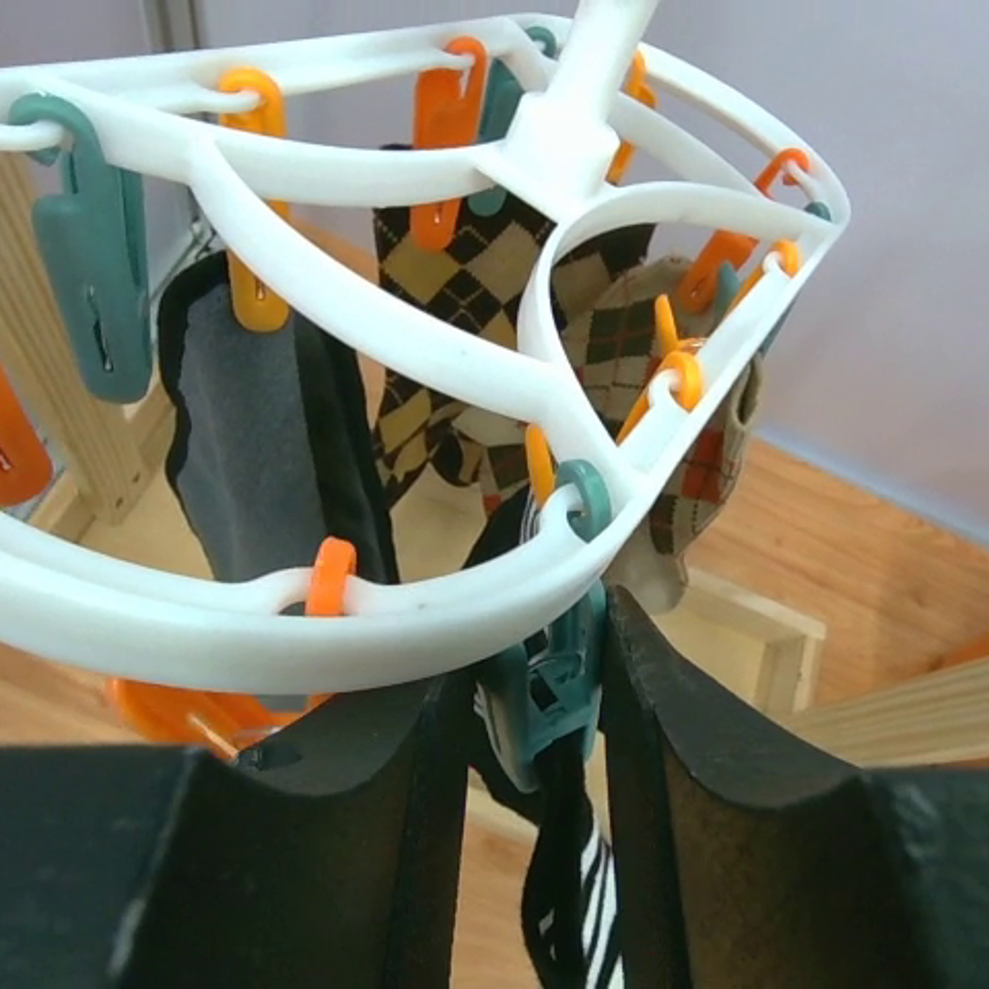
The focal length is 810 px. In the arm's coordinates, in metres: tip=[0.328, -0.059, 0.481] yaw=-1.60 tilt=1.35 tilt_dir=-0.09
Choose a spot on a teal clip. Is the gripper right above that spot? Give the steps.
Teal clip: pixel (87, 225)
Going straight down, the gripper lands at: (541, 610)
Offset right in the image ~ -0.089 m
Offset up in the image ~ 0.058 m
Image right, in the arm's axes = (cos(yaw), sin(yaw)) = (cos(-1.60), sin(-1.60)) = (-0.029, -1.000)
Image up, in the arm's axes = (-sin(yaw), cos(yaw)) = (1.000, -0.029)
Move = offset right * image right + offset up * image up = -0.089 * (-0.029, -1.000) + 0.058 * (1.000, -0.029) = (0.061, 0.087) m
New position = tip + move = (0.328, -0.059) + (0.061, 0.087) = (0.389, 0.028) m
Distance to move = sqrt(0.061**2 + 0.087**2) = 0.106 m
Lined up (within 0.02 m)? 0.106 >= 0.02, so no
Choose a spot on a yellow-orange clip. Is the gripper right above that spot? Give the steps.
Yellow-orange clip: pixel (260, 310)
Going straight down, the gripper lands at: (541, 610)
Offset right in the image ~ -0.067 m
Offset up in the image ~ 0.095 m
Image right, in the arm's axes = (cos(yaw), sin(yaw)) = (cos(-1.60), sin(-1.60)) = (-0.029, -1.000)
Image up, in the arm's axes = (-sin(yaw), cos(yaw)) = (1.000, -0.029)
Move = offset right * image right + offset up * image up = -0.067 * (-0.029, -1.000) + 0.095 * (1.000, -0.029) = (0.097, 0.064) m
New position = tip + move = (0.328, -0.059) + (0.097, 0.064) = (0.425, 0.005) m
Distance to move = sqrt(0.097**2 + 0.064**2) = 0.116 m
Lined up (within 0.02 m)? 0.116 >= 0.02, so no
